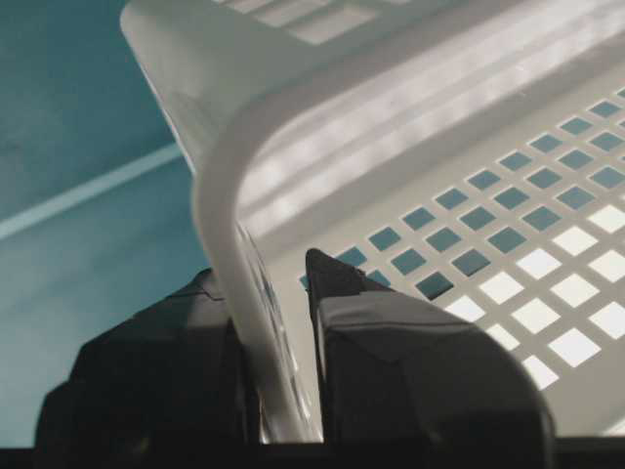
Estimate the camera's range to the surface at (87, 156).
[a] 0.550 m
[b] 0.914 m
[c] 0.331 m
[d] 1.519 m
a
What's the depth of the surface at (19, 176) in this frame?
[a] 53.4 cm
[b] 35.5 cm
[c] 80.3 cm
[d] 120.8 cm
a
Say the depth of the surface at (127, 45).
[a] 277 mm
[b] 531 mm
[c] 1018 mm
b
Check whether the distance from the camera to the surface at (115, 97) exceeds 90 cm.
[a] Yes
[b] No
b
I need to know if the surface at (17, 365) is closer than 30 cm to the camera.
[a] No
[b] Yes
a
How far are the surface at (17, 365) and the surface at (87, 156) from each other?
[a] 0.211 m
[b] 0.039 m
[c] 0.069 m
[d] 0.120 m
a
